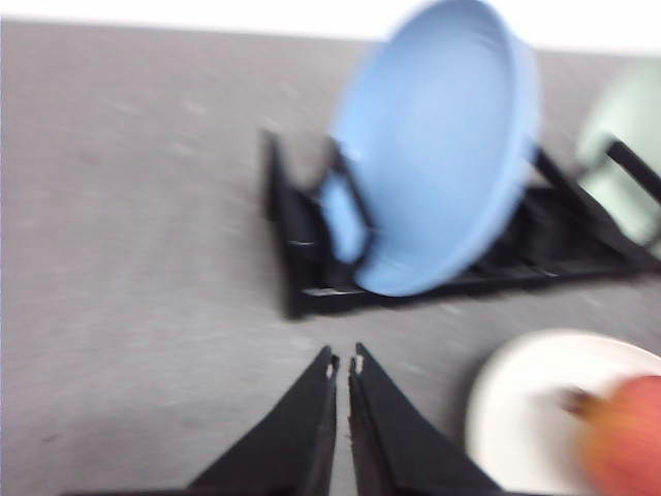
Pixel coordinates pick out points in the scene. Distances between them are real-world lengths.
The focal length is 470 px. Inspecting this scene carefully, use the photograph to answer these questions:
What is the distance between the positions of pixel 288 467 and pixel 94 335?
28.0 centimetres

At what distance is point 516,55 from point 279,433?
24.6cm

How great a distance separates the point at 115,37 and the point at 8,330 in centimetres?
43.6

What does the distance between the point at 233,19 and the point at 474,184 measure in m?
0.503

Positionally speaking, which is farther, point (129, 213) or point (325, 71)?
point (325, 71)

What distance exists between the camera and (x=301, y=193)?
1.280ft

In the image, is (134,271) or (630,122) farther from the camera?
(630,122)

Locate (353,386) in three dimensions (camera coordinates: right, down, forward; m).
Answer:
(0.002, 0.030, 0.101)

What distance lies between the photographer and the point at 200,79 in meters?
0.557

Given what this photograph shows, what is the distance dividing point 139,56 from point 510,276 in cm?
49.7

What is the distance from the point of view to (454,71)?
0.330 metres

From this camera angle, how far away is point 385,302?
0.354 meters

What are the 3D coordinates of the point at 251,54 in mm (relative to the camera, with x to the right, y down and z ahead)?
(-121, -254, 619)

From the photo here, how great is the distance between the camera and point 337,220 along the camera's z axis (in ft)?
1.256

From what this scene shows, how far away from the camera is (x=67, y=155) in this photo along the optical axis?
1.392 ft

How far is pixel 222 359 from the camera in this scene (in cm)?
30.8

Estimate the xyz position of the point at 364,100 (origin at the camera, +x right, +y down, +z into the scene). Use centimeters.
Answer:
(1.7, -12.4, 39.7)

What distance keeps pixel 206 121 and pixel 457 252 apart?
13.11 inches

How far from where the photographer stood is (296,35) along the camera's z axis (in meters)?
0.679

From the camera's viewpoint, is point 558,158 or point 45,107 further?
point 558,158

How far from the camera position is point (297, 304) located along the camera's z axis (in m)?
0.326

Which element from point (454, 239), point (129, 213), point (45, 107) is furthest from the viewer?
point (45, 107)

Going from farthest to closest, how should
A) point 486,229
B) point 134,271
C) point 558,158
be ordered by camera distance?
point 558,158 > point 134,271 > point 486,229
